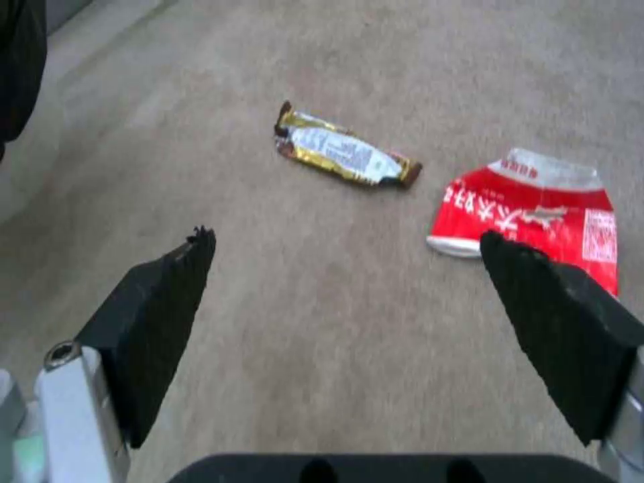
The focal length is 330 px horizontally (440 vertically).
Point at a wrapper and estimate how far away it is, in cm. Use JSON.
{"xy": [345, 153], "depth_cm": 40.0}
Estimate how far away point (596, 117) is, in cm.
41.8
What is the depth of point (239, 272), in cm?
34.3
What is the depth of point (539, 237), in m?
0.31
